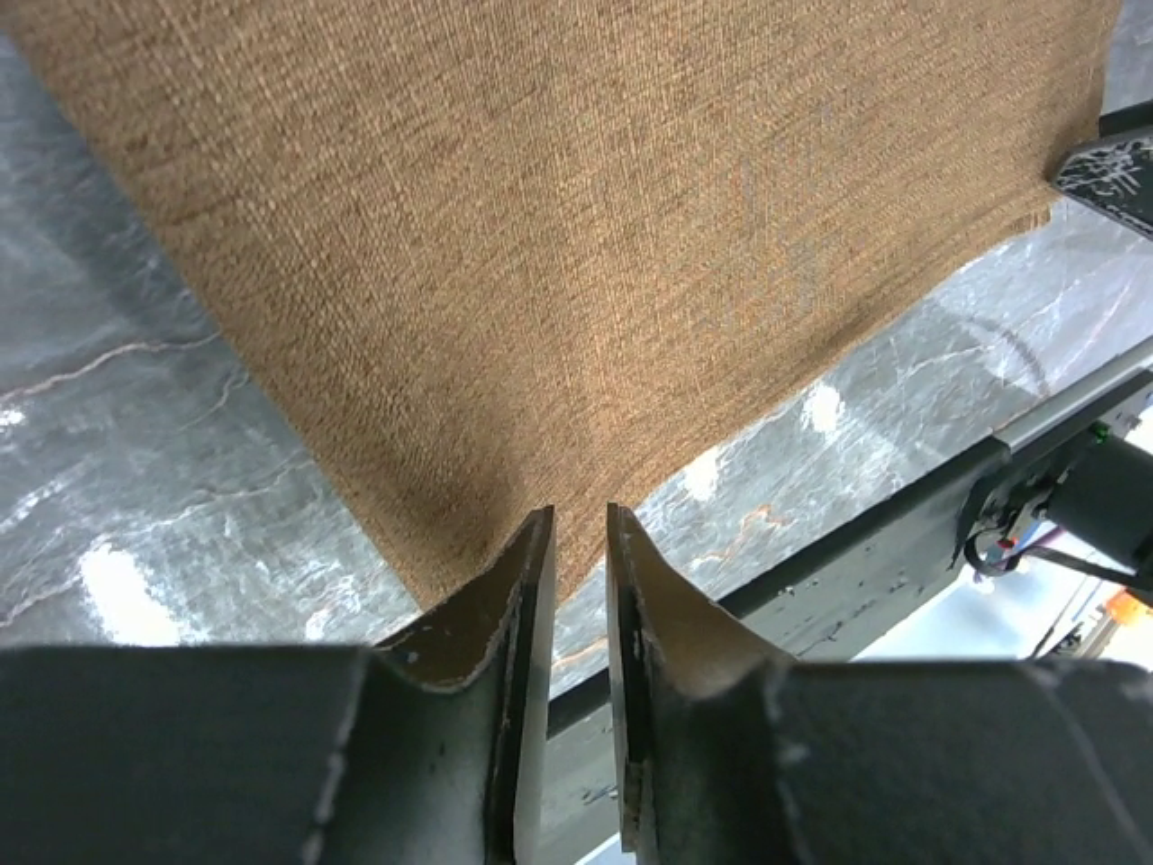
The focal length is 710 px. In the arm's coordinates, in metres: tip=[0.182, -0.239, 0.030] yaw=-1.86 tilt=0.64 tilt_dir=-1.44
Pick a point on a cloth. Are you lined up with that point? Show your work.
Cloth: at (526, 247)
Spot straight below the gripper: (535, 479)
Error right in the image ≈ 0.001 m
Error up in the image ≈ 0.056 m
Image right, in the arm's axes = (cos(yaw), sin(yaw)) = (cos(-1.86), sin(-1.86)) = (-0.285, -0.958)
Image up, in the arm's axes = (-sin(yaw), cos(yaw)) = (0.958, -0.285)
Move = error right * image right + error up * image up = 0.001 * (-0.285, -0.958) + 0.056 * (0.958, -0.285) = (0.053, -0.017) m
New position = tip + move = (0.182, -0.239) + (0.053, -0.017) = (0.235, -0.256) m
Length of the move = sqrt(0.053^2 + (-0.017)^2) = 0.056 m
Lined up (within 0.02 m)? 0.056 >= 0.02, so no
